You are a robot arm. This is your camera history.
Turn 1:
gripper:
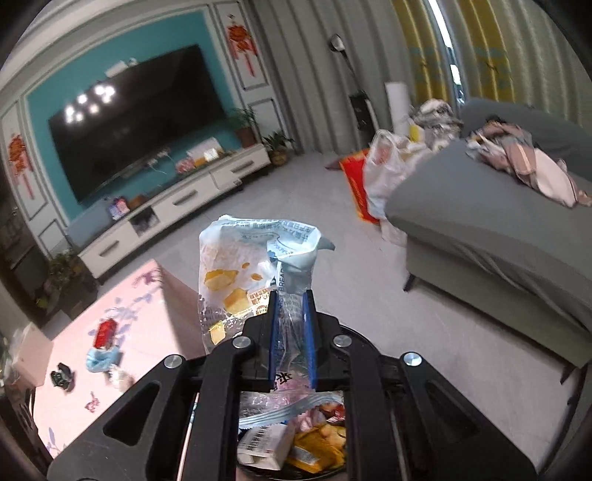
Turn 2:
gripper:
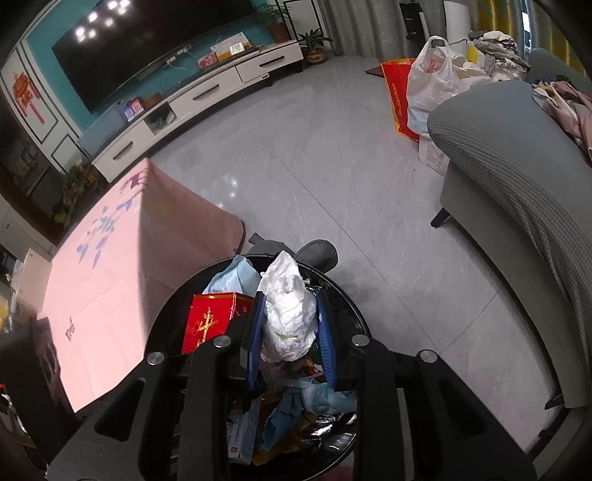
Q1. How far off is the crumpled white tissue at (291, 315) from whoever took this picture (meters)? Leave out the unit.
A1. 0.101

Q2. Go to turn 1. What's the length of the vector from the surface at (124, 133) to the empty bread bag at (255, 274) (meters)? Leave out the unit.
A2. 2.207

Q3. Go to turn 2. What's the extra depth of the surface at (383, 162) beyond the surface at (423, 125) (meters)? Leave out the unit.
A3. 0.193

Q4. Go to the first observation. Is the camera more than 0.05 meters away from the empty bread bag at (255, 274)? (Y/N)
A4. Y

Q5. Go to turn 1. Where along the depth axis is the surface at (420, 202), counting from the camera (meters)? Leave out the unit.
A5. 0.490

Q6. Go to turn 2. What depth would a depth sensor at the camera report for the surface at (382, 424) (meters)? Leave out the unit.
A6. 0.040

